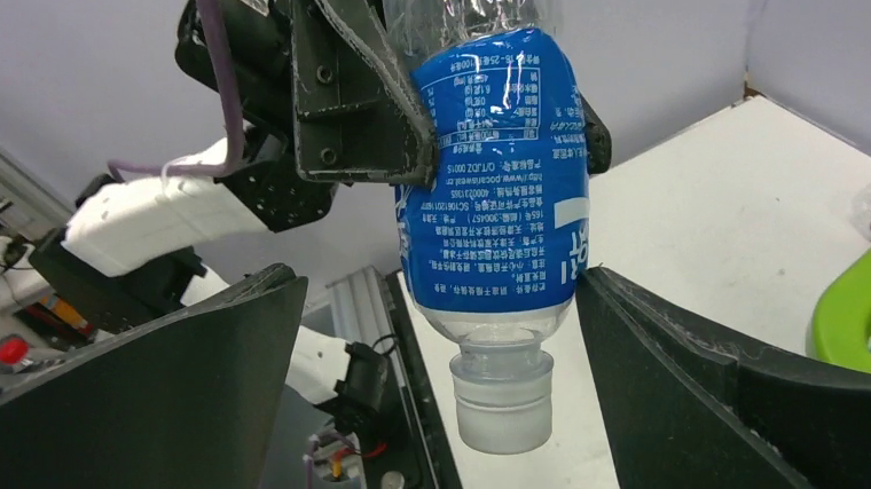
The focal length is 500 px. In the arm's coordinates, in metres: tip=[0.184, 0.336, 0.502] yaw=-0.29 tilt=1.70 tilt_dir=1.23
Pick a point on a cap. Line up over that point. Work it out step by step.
Cap: at (503, 408)
Spot straight below the gripper: (437, 274)
Offset right in the picture ≈ 0.010 m
Offset up in the picture ≈ -0.031 m
Picture right, in the arm's axes = (cos(yaw), sin(yaw)) = (cos(-0.29), sin(-0.29)) = (0.958, -0.286)
Picture up, in the arm's axes = (-sin(yaw), cos(yaw)) = (0.286, 0.958)
Move = offset right · picture right + offset up · picture up = 0.010 · (0.958, -0.286) + (-0.031) · (0.286, 0.958) = (0.001, -0.033) m
Goal = tip + move = (0.184, 0.336) + (0.001, -0.033) = (0.185, 0.303) m
Length of the move = √(0.001² + (-0.033)²) = 0.033 m
Lined up already (within 0.02 m)? 0.033 ≥ 0.02, so no
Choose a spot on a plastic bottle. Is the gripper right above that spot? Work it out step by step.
Plastic bottle: at (493, 226)
Spot straight below the gripper: (437, 274)
Offset right in the picture ≈ 0.023 m
Offset up in the picture ≈ -0.007 m, ignoring height (the point only appears above the landing spot because of the viewpoint)
Picture right, in the arm's axes = (cos(yaw), sin(yaw)) = (cos(-0.29), sin(-0.29)) = (0.958, -0.286)
Picture up, in the arm's axes = (-sin(yaw), cos(yaw)) = (0.286, 0.958)
Move = offset right · picture right + offset up · picture up = 0.023 · (0.958, -0.286) + (-0.007) · (0.286, 0.958) = (0.020, -0.013) m
Goal = tip + move = (0.184, 0.336) + (0.020, -0.013) = (0.204, 0.323) m
Length of the move = √(0.020² + (-0.013)²) = 0.024 m
Lined up (within 0.02 m)? 0.024 ≥ 0.02, so no
